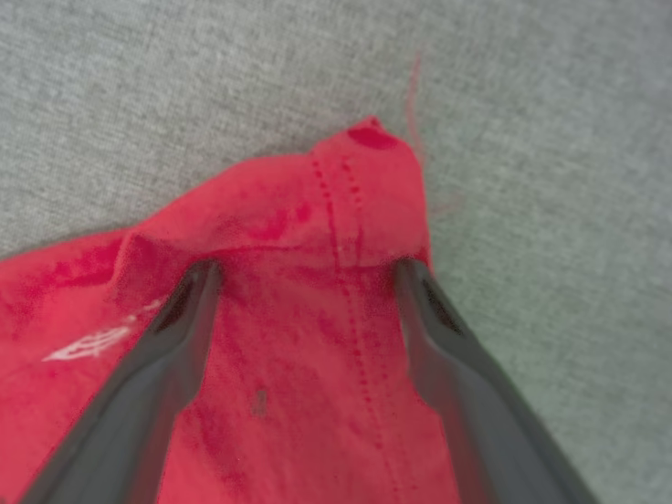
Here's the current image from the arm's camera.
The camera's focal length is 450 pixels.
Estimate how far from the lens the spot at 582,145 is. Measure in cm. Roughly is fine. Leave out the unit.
10
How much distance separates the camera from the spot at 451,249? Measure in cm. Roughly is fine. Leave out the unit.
10
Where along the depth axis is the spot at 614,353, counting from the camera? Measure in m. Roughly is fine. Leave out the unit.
0.11
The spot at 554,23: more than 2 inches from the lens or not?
Yes.
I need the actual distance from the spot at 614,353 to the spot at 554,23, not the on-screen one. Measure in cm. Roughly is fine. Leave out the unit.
8
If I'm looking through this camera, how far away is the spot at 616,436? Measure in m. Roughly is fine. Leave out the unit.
0.12
